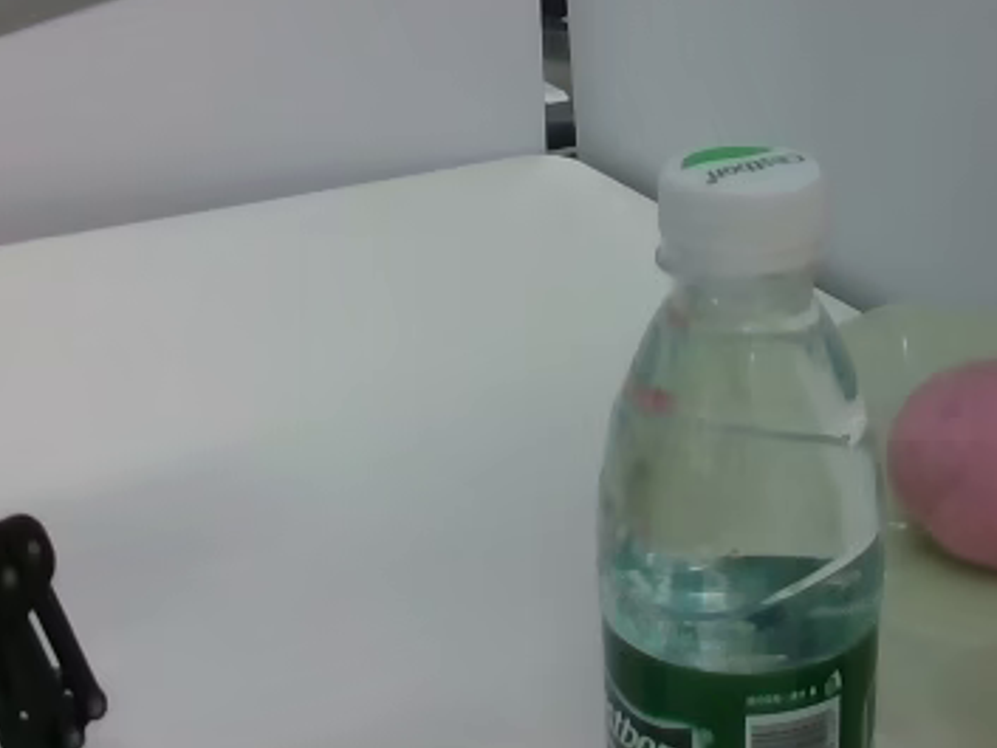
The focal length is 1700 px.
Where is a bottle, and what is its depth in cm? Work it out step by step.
Pixel: (738, 501)
Endpoints: (600, 560), (882, 560)
Span in pixels = 882 - 600 = 282 px
Actual span ≈ 5.7 cm
Distance from the camera = focal length × actual span / span in pixels = 1700 × 5.7 / 282 = 34.4 cm
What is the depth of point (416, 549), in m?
0.555
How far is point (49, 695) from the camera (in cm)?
39.4
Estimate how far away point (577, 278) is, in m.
0.779
